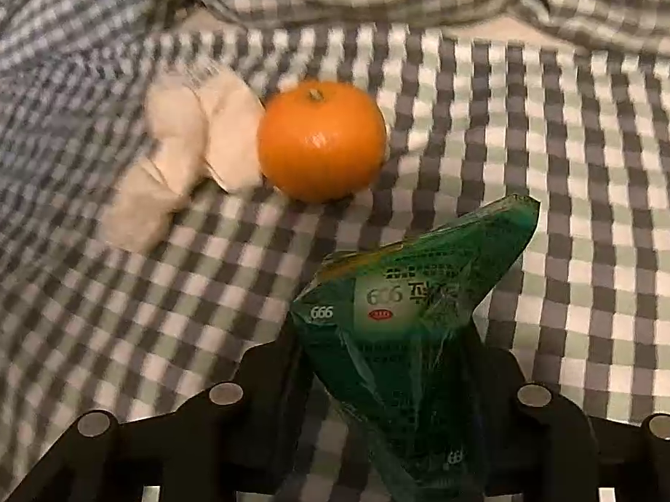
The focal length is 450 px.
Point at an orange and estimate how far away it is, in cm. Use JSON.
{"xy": [321, 134], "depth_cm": 17.3}
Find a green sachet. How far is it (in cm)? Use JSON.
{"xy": [381, 321], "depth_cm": 9.2}
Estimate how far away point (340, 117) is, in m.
0.175
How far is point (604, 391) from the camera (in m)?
0.130
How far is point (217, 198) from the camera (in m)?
0.202
